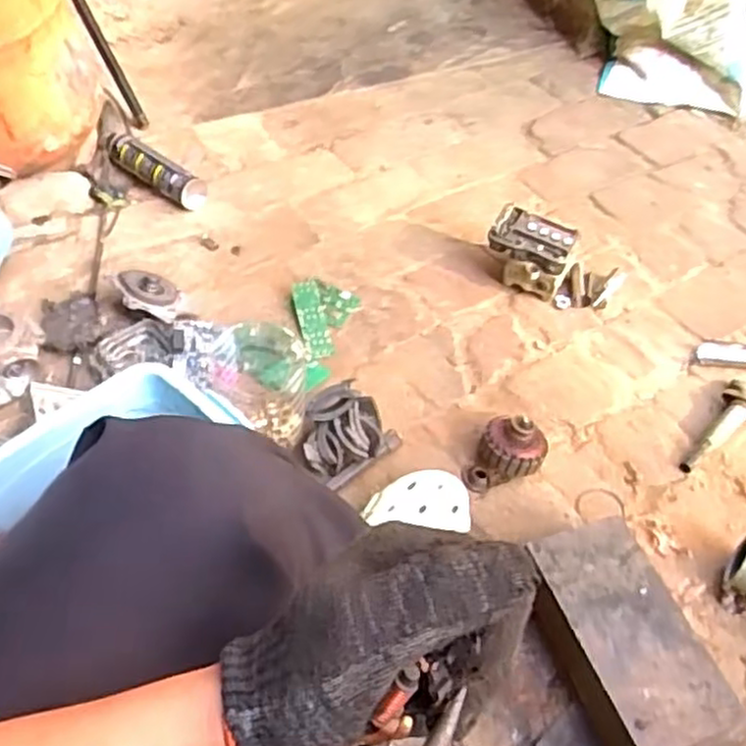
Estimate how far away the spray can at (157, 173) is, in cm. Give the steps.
Edge pixels: (107, 141), (204, 202)
Physical size ≈ 19.0 cm
Size in the image = √((204 − 107)² + (202 − 141)²) = 115 px
Focal length ≈ 730 px
Depth = focal length × physical size ÷ size in the image = 730 × 19.0 ÷ 115 = 120.6 cm
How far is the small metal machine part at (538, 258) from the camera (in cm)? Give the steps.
Edge pixels: (487, 232), (572, 268)
Physical size ≈ 13.2 cm
Size in the image = √((572 − 487)² + (268 − 232)²) = 92 px
Depth = focal length × physical size ÷ size in the image = 730 × 13.2 ÷ 92 = 104.7 cm
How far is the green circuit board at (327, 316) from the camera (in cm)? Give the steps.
Edge pixels: (319, 279), (319, 360)
Physical size ≈ 11.3 cm
Size in the image = 360 − 279 = 81 px
Depth = focal length × physical size ÷ size in the image = 730 × 11.3 ÷ 81 = 101.8 cm
